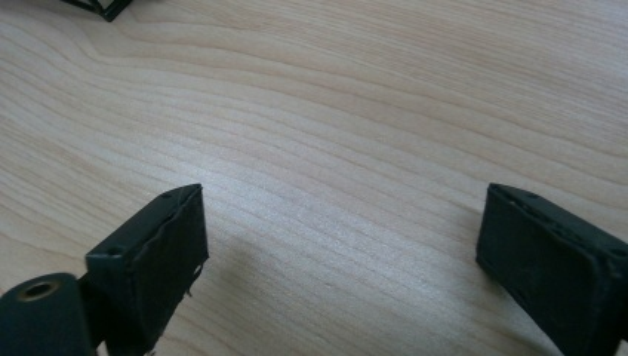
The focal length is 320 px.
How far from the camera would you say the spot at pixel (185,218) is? about 7.7 centimetres
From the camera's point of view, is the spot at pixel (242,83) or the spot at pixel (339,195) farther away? the spot at pixel (242,83)
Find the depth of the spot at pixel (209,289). about 10.5 centimetres
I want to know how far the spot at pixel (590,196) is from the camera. about 10.1 centimetres
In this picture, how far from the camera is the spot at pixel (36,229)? about 12.1 centimetres
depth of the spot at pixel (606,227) about 9.7 centimetres
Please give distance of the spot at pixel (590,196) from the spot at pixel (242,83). about 13.1 centimetres
